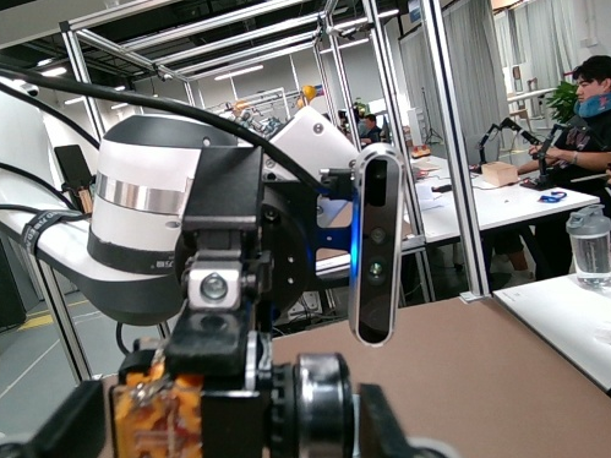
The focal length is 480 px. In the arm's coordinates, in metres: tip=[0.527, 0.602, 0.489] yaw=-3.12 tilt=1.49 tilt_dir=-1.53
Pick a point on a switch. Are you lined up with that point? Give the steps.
Switch: pixel (225, 418)
Where the gripper would land if lowered straight down: (235, 397)
Offset right in the picture ≈ 0.000 m
Offset up in the picture ≈ -0.025 m
Picture right, in the arm's axes = (cos(yaw), sin(yaw)) = (cos(-3.12), sin(-3.12)) = (-1.000, -0.022)
Picture up, in the arm's axes = (-sin(yaw), cos(yaw)) = (0.022, -1.000)
Move = offset right * picture right + offset up * picture up = 0.000 * (-1.000, -0.022) + (-0.025) * (0.022, -1.000) = (-0.001, 0.025) m
Goal = tip + move = (0.527, 0.602) + (-0.001, 0.025) = (0.526, 0.627) m
Length of the move = sqrt((-0.001)^2 + 0.025^2) = 0.025 m
Lined up (within 0.02 m)? 0.025 >= 0.02, so no
